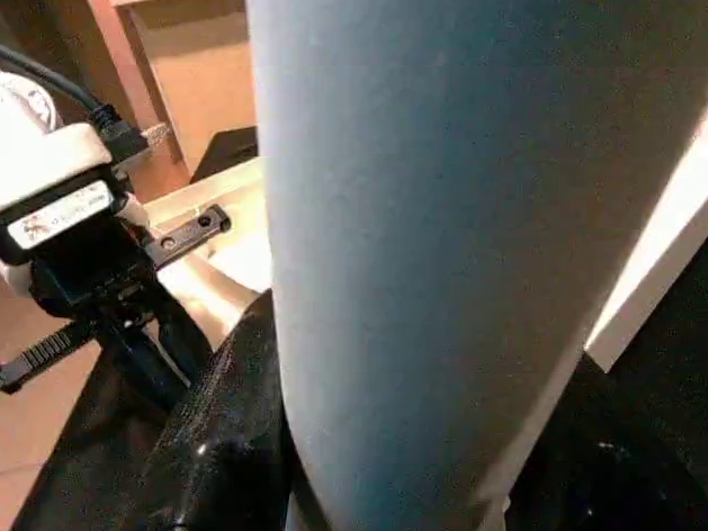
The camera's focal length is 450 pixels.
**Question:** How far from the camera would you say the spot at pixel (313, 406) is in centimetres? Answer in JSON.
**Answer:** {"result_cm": 6.4}

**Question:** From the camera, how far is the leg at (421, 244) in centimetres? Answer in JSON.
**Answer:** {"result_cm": 4.5}

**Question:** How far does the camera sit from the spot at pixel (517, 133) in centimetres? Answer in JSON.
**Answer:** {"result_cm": 3.9}

